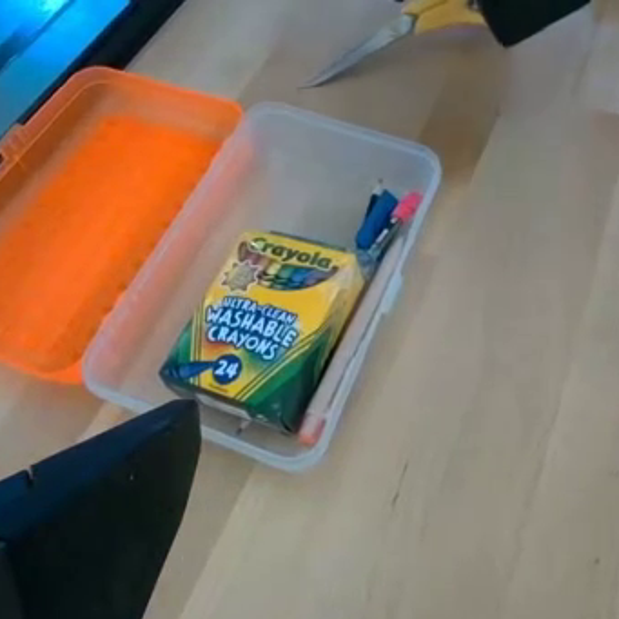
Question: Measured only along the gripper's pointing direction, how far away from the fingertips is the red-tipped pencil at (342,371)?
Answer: 7.4 inches

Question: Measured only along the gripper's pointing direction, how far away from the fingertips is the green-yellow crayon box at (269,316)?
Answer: 7.6 inches

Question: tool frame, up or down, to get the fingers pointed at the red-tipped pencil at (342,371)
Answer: down

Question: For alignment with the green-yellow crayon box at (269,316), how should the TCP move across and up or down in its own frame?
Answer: left: 2.3 inches / down: 1.6 inches

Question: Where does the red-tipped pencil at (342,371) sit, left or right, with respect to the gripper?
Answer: left

